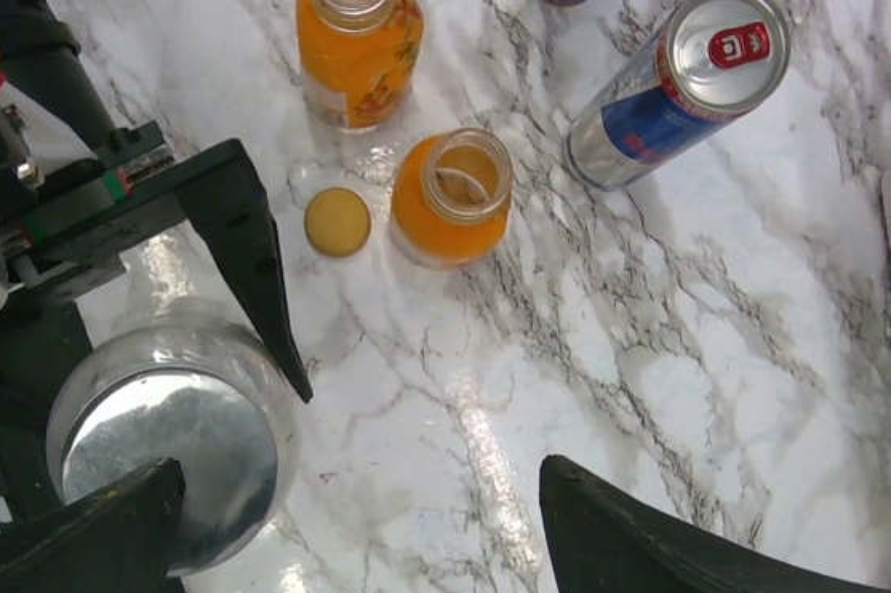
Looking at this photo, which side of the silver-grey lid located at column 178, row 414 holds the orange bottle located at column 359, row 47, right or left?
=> right
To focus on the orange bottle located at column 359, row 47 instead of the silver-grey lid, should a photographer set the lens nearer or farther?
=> farther
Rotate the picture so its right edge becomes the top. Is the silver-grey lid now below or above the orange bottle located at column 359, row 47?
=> below
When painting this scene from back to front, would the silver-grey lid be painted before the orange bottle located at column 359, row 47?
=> no
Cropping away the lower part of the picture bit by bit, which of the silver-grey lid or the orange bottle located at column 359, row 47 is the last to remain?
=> the orange bottle
